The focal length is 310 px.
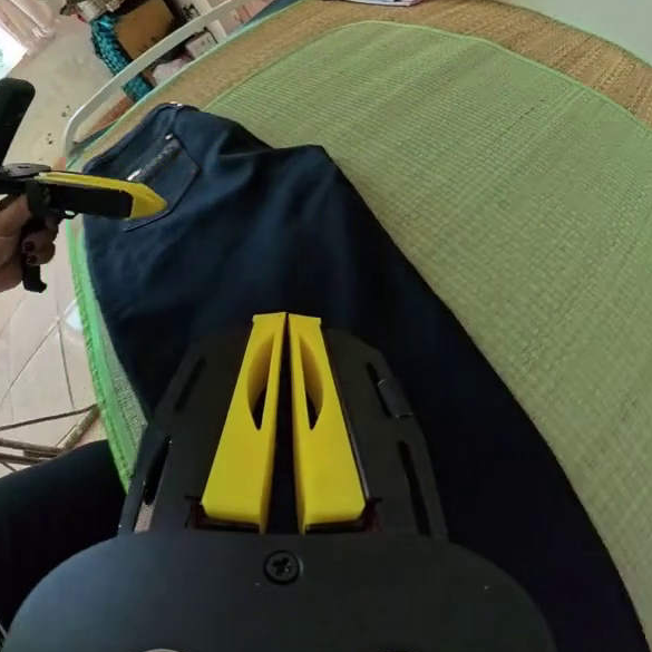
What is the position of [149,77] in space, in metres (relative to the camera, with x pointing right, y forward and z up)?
(-1.326, 1.774, 1.996)

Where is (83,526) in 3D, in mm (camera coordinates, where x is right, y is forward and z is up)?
(-300, 271, -257)

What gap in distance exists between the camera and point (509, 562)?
194mm

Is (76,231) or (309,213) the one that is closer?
(309,213)

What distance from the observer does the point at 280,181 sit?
0.371m

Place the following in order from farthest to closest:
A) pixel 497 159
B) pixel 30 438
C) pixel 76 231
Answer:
pixel 30 438 > pixel 76 231 > pixel 497 159

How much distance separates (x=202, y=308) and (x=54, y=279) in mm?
2255

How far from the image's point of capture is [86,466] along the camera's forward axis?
31.8 centimetres

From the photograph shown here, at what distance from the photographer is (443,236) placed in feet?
1.058

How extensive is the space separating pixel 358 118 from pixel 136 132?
462mm

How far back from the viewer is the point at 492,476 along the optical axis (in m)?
0.222

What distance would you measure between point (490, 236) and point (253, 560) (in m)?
0.352

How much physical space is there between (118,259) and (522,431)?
21.30 inches

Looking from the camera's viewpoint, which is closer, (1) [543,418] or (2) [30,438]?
(1) [543,418]

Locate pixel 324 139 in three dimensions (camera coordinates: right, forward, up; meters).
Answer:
(0.004, 0.422, 0.276)

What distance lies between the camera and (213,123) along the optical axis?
1.395 ft

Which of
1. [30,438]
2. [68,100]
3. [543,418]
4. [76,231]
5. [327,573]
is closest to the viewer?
[327,573]

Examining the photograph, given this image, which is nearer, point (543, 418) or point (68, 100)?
point (543, 418)

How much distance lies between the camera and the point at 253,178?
38.2 centimetres

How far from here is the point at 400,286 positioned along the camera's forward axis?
0.293 m

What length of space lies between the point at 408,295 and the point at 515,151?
267mm

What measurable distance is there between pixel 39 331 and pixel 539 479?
248.1 cm

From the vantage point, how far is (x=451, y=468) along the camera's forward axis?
23.1 cm
